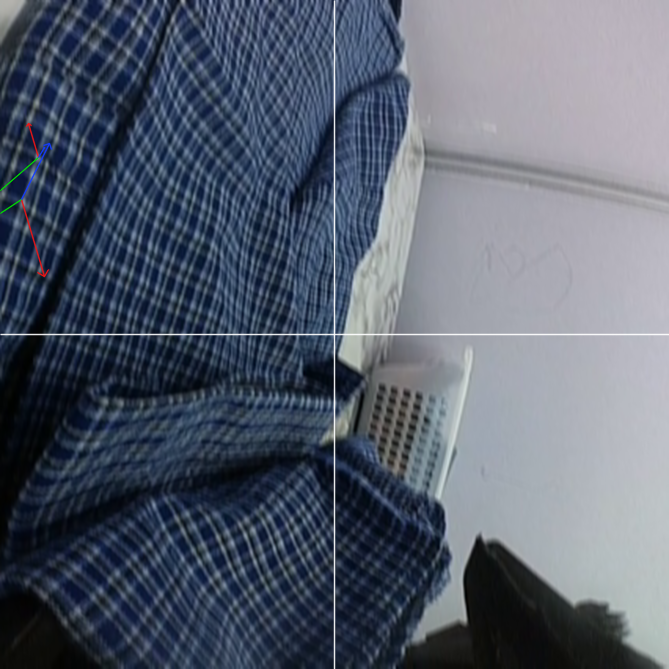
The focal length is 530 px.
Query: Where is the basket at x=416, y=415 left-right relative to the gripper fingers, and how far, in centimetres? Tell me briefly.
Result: 13.3 centimetres right to line up with the basket at x=416, y=415.
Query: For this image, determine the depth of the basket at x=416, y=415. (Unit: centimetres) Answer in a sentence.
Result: It's about 51.1 centimetres away.
